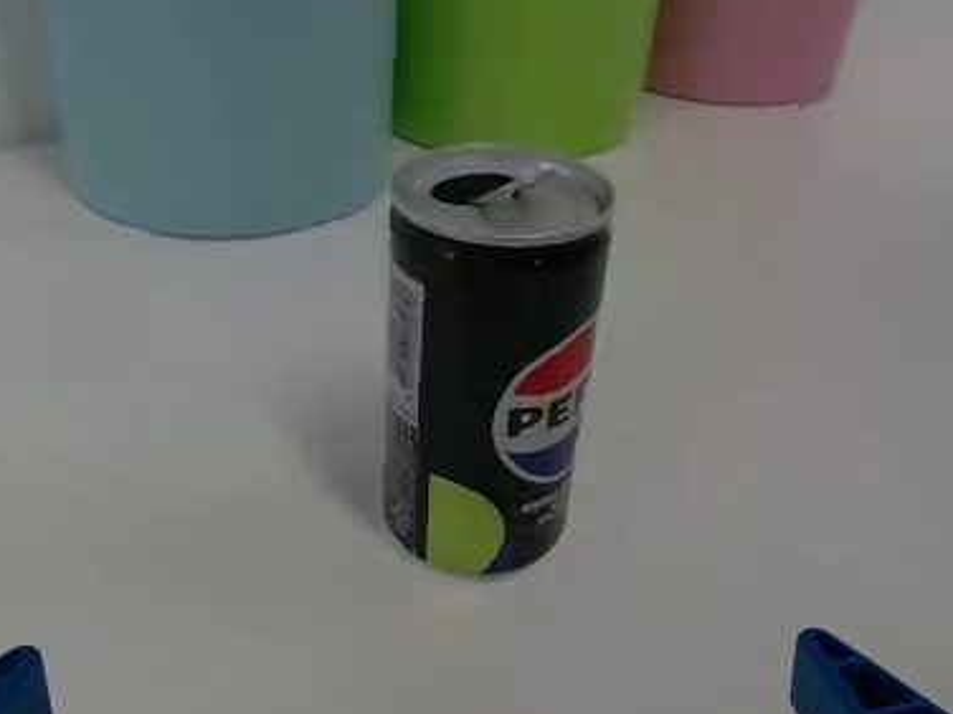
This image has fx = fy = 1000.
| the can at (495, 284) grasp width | 1.9 inches |
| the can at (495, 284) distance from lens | 8.5 inches |
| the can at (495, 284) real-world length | 4.4 inches |
